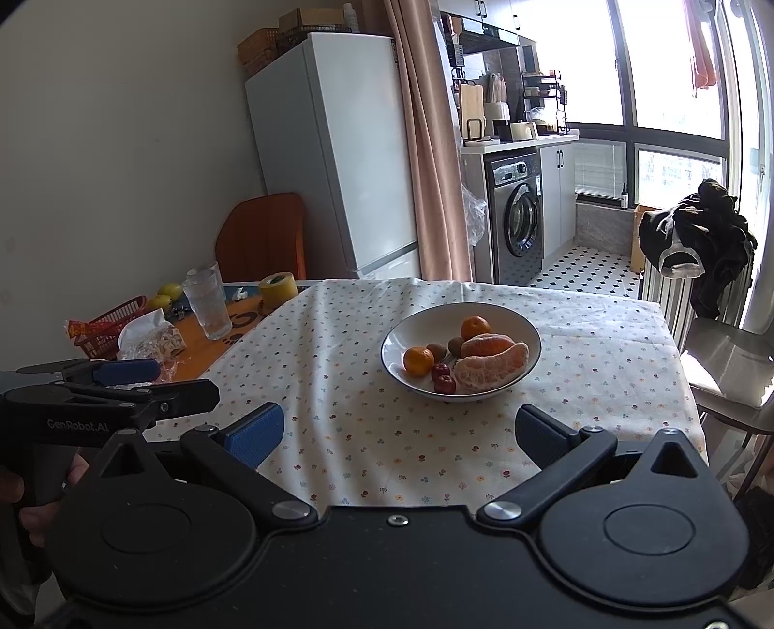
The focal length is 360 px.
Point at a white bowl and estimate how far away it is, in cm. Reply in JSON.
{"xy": [436, 324], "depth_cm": 52.6}
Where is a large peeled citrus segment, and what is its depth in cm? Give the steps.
Position in the image: (482, 374)
Opposite edges: (457, 379), (527, 359)
Span in the image = sqrt((527 - 457)^2 + (379 - 359)^2) = 73 px
Actual span: about 8.7 cm
Depth = focal length * actual span / span in the image = 360 * 8.7 / 73 = 42.9 cm
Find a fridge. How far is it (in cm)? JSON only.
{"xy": [326, 105], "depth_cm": 99.3}
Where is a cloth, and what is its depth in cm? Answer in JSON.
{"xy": [364, 440], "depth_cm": 38.7}
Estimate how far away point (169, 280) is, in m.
1.25
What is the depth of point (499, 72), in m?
2.37
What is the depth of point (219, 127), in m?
1.22
